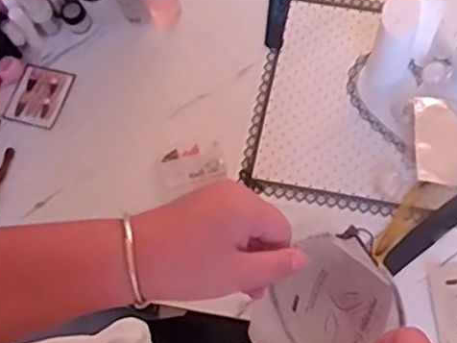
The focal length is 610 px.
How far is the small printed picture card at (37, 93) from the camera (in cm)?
77.8
